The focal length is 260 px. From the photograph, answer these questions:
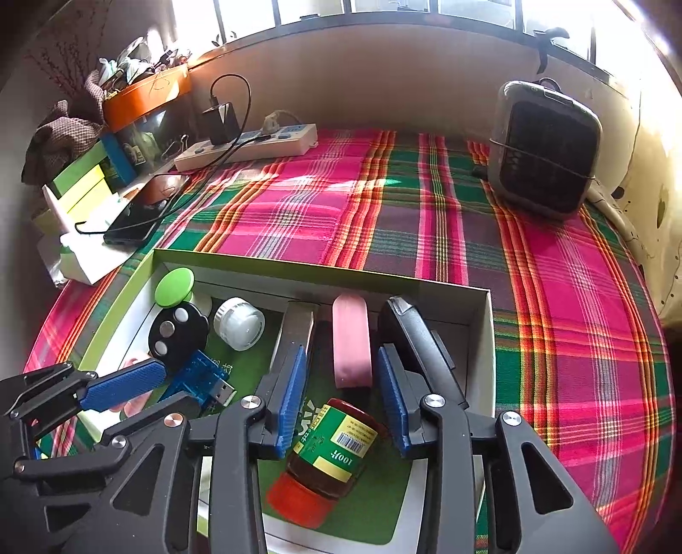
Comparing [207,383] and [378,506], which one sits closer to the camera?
[378,506]

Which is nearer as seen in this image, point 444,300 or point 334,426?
point 334,426

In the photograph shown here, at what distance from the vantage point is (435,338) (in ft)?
0.40

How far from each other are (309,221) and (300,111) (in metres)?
0.34

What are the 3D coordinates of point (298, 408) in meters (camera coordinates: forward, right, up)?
(0.091, -0.016, -0.046)

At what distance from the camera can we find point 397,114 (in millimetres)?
367

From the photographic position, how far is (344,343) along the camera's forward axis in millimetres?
124

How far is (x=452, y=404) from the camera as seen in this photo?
2.94 inches

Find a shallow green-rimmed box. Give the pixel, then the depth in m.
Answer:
(480, 337), 0.120 m

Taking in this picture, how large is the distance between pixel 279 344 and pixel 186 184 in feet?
1.07

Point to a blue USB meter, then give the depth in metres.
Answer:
(194,377), 0.129 metres

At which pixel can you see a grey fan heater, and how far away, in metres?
(544, 149), 0.163 metres

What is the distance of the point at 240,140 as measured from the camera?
0.35 m

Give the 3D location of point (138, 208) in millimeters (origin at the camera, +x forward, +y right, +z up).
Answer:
(265, -270, 105)

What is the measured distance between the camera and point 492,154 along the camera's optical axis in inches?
8.31

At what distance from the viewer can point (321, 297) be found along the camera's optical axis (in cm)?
15.7

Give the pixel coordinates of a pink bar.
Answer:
(352, 345)

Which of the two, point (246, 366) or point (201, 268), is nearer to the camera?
point (246, 366)

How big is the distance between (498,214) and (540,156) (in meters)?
0.08

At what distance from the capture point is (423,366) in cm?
10.8

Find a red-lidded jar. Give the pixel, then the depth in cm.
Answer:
[328,456], 8.5 cm

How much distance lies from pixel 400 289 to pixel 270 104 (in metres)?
0.49

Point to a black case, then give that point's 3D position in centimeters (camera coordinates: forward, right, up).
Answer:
(420, 341), at (11.6, 3.8, -2.6)
